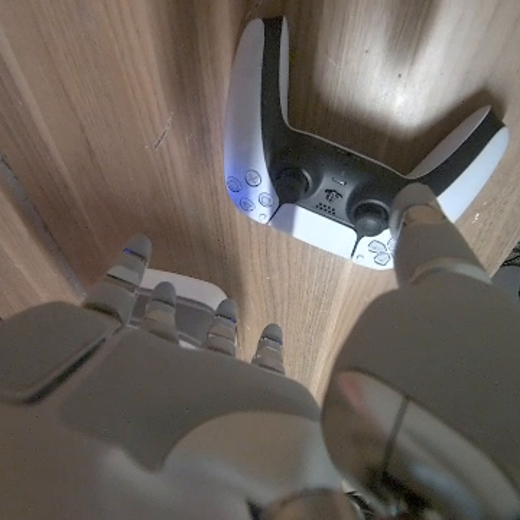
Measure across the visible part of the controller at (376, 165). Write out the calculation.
True span ~ 14.8 cm
Opposite edges: (227, 101), (467, 205)
Span in the image = sqrt((467 - 227)**2 + (205 - 101)**2) = 262 px
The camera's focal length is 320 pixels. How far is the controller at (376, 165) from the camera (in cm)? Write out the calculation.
Depth = focal length * true span / span in the image = 320 * 14.8 / 262 = 18.1 cm
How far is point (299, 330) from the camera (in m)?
0.38
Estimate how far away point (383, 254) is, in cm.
21.1
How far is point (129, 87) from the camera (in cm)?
23.3
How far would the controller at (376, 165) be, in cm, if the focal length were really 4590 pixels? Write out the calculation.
Depth = focal length * true span / span in the image = 4590 * 14.8 / 262 = 259.3 cm
